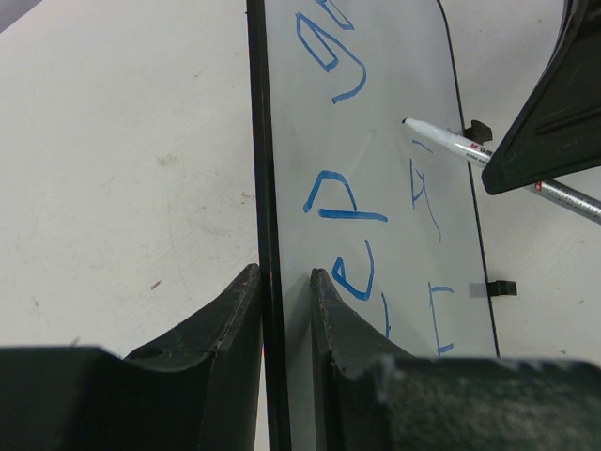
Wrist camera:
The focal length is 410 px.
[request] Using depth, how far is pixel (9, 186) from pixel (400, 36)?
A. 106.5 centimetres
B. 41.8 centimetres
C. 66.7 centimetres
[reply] B.
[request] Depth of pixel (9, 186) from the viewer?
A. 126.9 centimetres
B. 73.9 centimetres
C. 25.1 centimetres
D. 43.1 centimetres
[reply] D.
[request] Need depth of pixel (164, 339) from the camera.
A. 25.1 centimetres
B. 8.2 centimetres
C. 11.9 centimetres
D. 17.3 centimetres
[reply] B.
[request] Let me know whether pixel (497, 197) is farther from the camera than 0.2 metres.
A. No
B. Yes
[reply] B.
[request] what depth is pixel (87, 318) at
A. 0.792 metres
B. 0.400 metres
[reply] B.
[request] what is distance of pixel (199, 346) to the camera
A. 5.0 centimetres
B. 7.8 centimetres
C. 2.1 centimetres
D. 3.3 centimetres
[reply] B.
